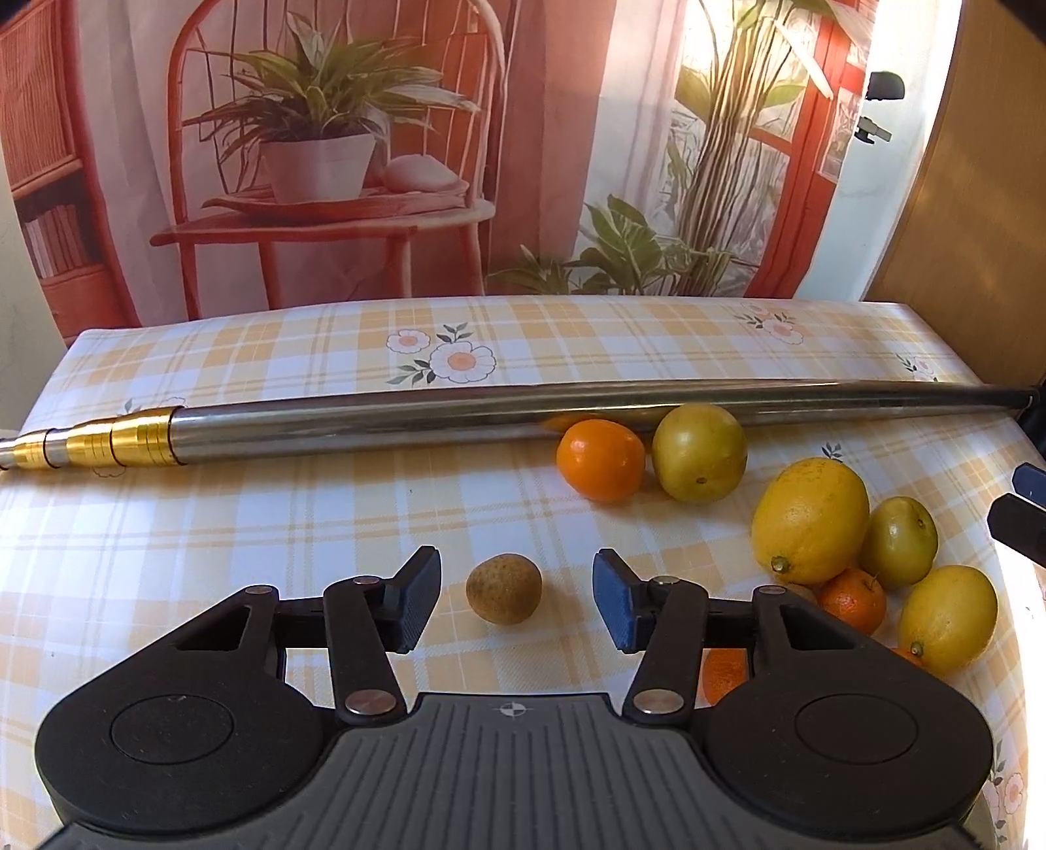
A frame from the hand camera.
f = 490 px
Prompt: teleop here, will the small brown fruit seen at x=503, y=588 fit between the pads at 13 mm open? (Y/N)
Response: N

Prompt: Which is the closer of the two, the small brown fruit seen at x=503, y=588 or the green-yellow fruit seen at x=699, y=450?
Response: The small brown fruit

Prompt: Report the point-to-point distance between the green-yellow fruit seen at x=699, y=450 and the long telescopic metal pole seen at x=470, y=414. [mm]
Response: 104 mm

